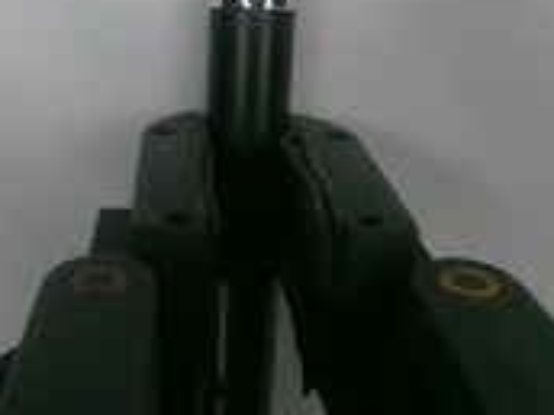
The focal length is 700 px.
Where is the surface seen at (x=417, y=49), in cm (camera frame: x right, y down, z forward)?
(2.0, -2.3, 10.3)

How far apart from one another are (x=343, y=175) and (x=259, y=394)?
3.4cm

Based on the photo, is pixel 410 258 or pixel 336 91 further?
pixel 336 91

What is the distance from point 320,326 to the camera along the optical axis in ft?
0.25

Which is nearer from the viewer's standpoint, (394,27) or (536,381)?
(536,381)

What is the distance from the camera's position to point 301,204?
3.25 inches

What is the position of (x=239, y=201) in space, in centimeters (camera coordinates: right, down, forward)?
(-0.5, -0.1, 8.9)

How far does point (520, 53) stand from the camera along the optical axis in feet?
0.34

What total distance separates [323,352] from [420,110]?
44 mm

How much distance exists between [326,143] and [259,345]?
28 millimetres

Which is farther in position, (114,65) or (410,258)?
(114,65)

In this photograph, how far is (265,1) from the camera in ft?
0.29

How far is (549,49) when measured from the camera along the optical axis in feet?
0.34

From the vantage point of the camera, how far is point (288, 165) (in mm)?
87

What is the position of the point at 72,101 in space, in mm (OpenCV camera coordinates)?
(-30, -16, 101)

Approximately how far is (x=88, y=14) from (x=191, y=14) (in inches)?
0.60

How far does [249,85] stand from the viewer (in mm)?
87

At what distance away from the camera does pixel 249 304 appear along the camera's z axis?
0.304 ft

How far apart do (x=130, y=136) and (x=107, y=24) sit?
0.055 ft

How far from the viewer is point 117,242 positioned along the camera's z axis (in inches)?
3.19
